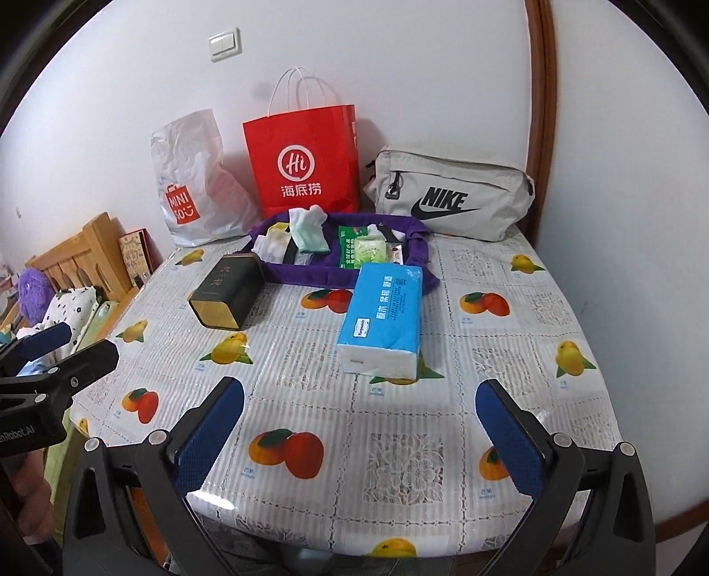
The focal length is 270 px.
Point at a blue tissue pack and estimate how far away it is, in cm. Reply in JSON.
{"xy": [377, 343], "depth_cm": 28.5}
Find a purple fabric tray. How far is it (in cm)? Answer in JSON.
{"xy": [323, 273], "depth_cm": 43.1}
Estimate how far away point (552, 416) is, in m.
0.244
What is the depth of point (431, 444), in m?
0.248
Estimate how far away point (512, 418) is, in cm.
7.6
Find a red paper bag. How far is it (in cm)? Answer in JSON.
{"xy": [301, 153], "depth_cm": 50.6}
